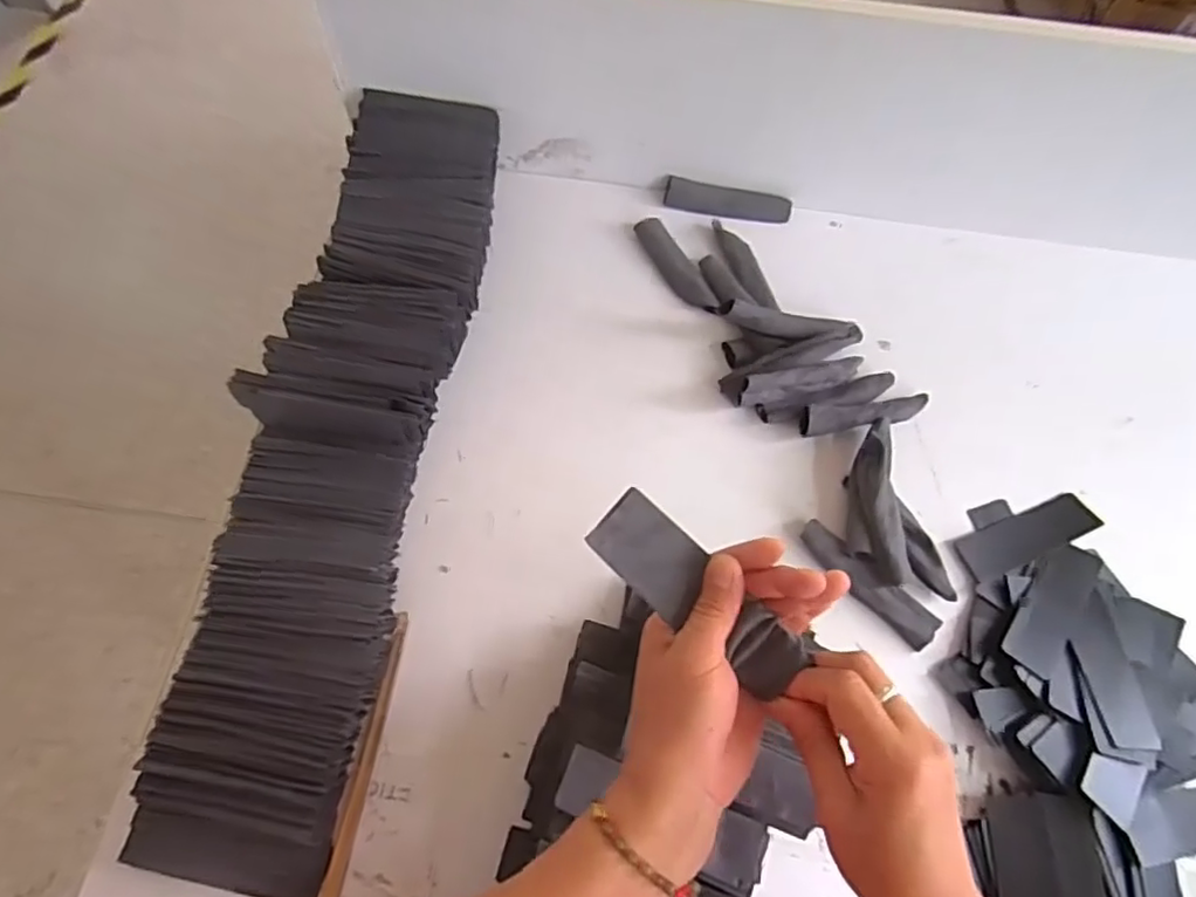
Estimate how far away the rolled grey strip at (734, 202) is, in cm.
84.5
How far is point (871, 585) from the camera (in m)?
0.65
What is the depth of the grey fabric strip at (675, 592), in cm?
37.2
